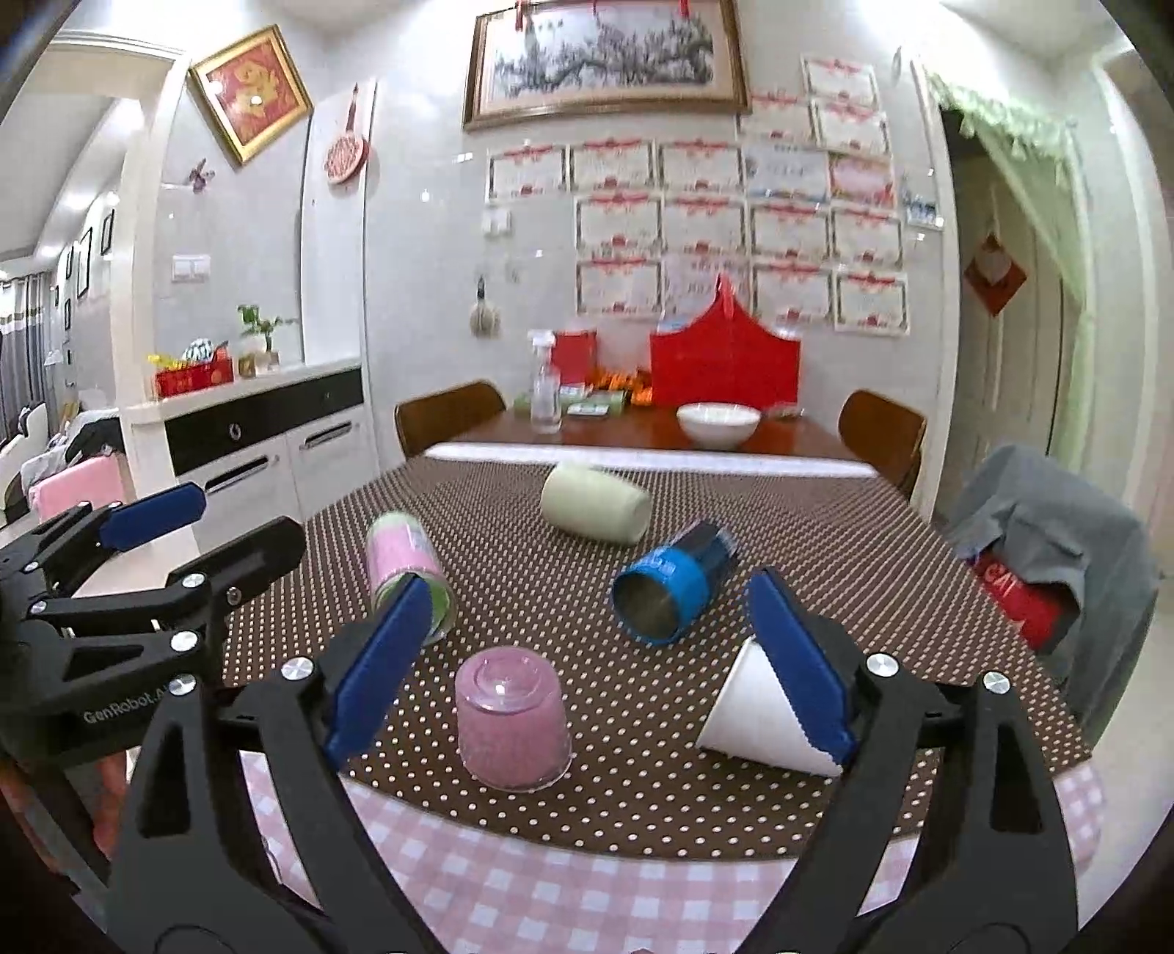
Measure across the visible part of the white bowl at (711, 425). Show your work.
Real size ≈ 14.8 cm
Opposite edges: (679, 424), (755, 428)
Apparent size = √((755 − 679)² + (428 − 424)²) = 76 px
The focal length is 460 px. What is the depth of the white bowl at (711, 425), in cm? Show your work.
Depth = focal length × real size / apparent size = 460 × 14.8 / 76 = 89.6 cm
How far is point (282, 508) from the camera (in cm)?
118.4
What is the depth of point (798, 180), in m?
1.124
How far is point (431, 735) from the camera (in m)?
0.238
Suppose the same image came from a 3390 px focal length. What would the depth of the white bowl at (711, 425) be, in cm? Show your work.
Depth = focal length × real size / apparent size = 3390 × 14.8 / 76 = 660.2 cm
